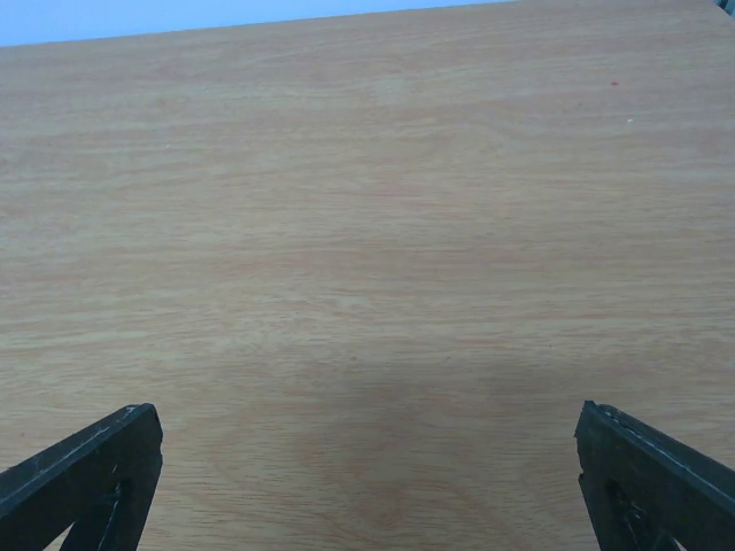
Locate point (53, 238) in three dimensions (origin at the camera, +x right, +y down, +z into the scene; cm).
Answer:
(-16.4, -1.8, 23.5)

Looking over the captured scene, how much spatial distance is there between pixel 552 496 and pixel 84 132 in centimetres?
33.7

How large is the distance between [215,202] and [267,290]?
72 mm

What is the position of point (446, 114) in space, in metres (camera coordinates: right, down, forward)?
(0.050, -0.097, 0.277)

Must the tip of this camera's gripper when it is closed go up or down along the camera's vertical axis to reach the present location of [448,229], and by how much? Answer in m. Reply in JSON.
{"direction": "up", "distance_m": 0.054}

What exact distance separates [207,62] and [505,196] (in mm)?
263

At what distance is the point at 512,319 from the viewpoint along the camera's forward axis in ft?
0.59

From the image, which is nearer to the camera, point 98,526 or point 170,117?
point 98,526

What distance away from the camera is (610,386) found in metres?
0.16

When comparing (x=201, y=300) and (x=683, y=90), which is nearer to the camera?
(x=201, y=300)

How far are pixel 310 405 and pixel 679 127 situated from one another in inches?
9.87

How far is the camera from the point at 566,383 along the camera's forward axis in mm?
162

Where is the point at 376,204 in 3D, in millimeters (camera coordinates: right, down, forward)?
(6, -34, 231)

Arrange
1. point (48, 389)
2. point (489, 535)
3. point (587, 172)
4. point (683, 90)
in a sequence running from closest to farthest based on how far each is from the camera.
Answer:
point (489, 535) < point (48, 389) < point (587, 172) < point (683, 90)

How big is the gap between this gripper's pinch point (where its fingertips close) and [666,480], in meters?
0.05

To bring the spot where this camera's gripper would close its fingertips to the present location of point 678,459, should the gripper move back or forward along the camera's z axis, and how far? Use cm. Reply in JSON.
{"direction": "back", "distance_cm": 2.7}

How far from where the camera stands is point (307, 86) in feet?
1.03

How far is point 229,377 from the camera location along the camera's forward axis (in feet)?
0.57

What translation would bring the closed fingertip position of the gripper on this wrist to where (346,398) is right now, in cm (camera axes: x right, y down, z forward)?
(-0.7, 1.3, 7.0)

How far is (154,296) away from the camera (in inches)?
8.04

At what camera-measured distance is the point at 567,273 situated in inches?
7.59

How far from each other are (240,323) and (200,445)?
0.169ft

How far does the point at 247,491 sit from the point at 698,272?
197mm

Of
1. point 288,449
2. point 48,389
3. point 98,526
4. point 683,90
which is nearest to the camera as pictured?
point 98,526

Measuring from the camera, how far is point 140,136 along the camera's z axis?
0.954 feet

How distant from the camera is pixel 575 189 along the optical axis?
22.5cm

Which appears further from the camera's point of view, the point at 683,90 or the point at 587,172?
the point at 683,90
